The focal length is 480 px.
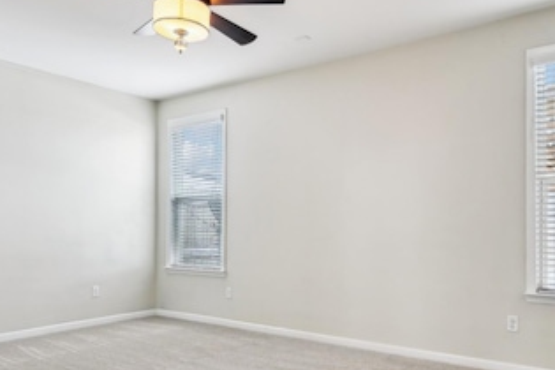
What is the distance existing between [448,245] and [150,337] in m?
3.12

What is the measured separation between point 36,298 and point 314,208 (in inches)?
121

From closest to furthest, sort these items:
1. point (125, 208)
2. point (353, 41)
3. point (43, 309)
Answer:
point (353, 41)
point (43, 309)
point (125, 208)

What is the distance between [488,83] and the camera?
3796 mm

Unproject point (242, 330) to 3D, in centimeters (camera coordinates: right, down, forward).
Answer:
(-38, 163, 514)

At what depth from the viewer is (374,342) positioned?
420 cm

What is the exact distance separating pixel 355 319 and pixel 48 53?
12.6 feet

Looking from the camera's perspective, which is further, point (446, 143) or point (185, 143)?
point (185, 143)

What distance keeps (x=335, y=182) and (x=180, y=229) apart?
2394mm

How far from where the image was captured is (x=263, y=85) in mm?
5355

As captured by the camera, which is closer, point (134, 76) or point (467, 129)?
point (467, 129)

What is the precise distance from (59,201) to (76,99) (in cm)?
117

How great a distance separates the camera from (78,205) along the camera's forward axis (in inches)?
218

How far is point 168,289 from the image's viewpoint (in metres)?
6.10

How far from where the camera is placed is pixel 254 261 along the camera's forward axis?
5211 mm

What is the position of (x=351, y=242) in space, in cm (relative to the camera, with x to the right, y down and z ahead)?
(72, 56, 449)

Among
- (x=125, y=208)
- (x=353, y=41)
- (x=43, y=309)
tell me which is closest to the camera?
(x=353, y=41)

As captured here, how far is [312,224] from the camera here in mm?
4787

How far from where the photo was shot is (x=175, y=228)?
20.3 feet

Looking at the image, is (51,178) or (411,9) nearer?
(411,9)

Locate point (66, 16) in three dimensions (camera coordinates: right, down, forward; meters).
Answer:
(-1.63, -1.28, 3.99)

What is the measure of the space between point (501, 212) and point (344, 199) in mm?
1464

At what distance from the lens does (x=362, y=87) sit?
4.57m
